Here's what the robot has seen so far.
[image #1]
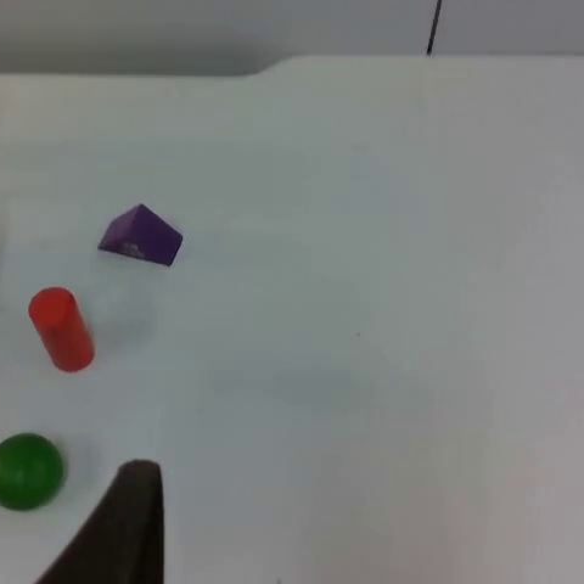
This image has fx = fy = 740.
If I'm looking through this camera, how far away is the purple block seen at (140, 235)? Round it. ~0.52 m
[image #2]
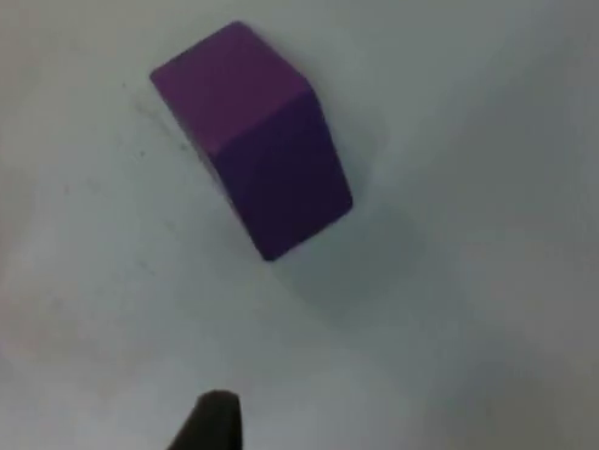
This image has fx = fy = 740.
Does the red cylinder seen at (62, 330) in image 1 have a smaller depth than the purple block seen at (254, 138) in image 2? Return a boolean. false
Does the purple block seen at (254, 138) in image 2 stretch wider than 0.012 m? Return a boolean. true
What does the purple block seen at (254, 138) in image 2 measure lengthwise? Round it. ~0.06 m
